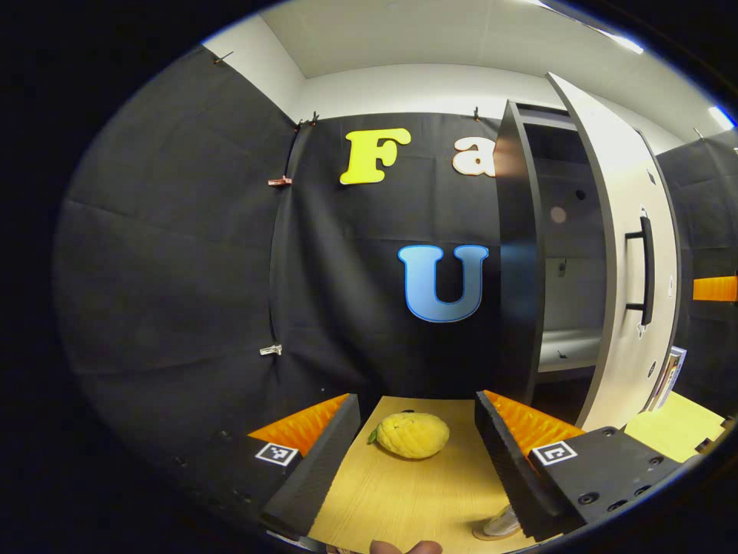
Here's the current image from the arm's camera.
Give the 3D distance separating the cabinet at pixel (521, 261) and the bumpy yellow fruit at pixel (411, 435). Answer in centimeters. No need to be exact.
I get 52 cm.

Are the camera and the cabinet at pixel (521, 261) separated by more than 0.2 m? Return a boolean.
True

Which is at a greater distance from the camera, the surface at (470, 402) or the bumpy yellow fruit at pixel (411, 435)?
Probably the surface at (470, 402).

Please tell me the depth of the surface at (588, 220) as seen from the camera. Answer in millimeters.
It's about 529 mm away.

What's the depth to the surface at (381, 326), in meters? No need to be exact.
Depth: 0.83 m.

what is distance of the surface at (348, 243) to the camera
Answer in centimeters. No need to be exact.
Maybe 86 cm.

